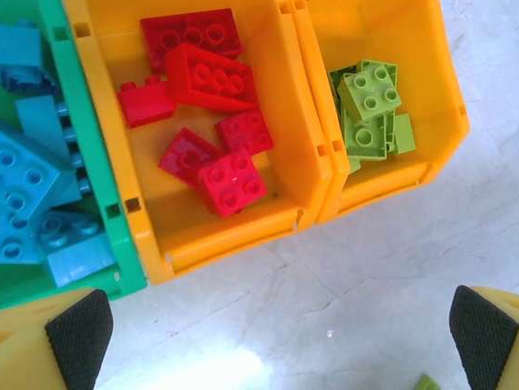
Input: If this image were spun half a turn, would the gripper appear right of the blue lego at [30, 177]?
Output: No.
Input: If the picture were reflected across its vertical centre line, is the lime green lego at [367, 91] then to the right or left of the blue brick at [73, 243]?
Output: Left.
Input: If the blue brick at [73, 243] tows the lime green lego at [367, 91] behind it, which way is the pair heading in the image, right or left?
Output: Left.
